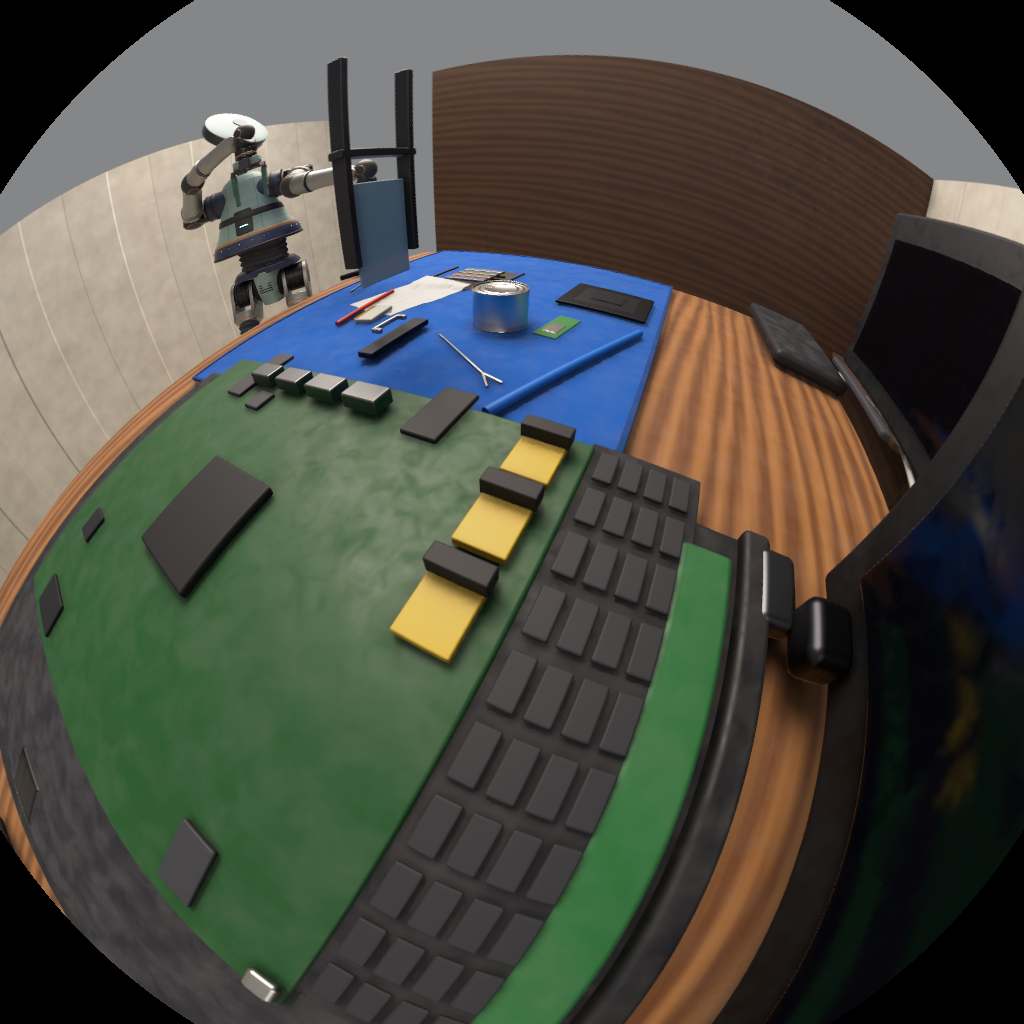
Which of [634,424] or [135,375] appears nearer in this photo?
[634,424]

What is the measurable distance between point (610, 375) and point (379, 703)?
54.3cm

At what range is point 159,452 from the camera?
38.0cm

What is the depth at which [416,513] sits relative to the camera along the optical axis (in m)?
0.319

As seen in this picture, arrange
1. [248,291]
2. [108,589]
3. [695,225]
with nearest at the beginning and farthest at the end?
[108,589] → [248,291] → [695,225]

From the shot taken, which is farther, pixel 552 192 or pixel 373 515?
pixel 552 192

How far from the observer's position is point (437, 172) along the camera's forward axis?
1461 mm

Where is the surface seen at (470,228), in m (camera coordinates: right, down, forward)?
(-0.249, -1.702, 1.707)

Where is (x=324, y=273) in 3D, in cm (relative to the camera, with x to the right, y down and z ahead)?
(-163.2, -207.6, 238.9)

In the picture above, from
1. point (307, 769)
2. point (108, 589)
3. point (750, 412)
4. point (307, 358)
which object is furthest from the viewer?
point (307, 358)

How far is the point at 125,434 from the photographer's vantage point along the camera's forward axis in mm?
492

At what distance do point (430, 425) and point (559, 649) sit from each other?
0.888ft

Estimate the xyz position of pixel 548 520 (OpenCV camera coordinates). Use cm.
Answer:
(3.2, 0.7, 31.9)

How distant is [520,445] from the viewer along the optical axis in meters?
0.366

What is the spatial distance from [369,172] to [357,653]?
1.122 metres

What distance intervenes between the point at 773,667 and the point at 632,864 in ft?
0.737

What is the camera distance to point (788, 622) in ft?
0.806

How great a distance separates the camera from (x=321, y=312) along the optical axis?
0.769m

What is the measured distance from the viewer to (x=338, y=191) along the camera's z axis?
33.0 centimetres

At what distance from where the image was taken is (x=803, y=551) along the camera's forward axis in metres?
0.350

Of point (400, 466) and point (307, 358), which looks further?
point (307, 358)

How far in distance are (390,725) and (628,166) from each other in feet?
7.065

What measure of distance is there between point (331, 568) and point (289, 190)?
1.198 meters
